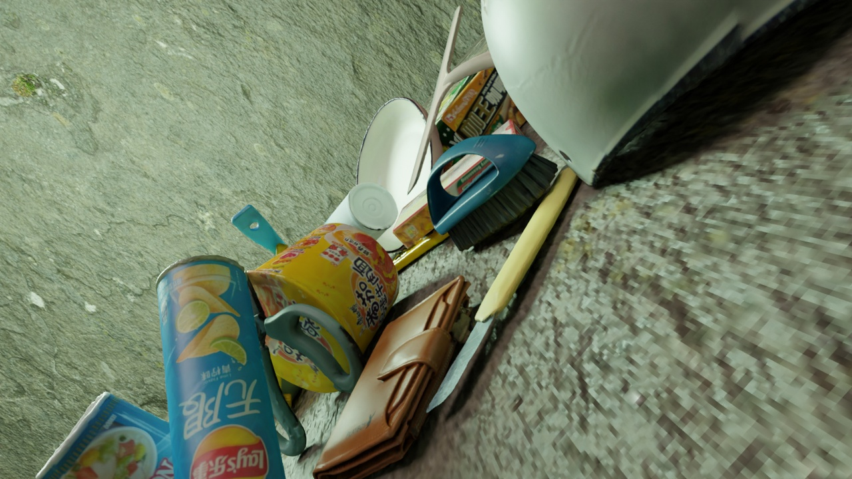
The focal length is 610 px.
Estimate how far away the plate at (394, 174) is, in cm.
76.1
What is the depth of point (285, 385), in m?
0.628
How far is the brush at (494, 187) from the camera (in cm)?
47.3
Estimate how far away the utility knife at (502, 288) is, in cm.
38.2
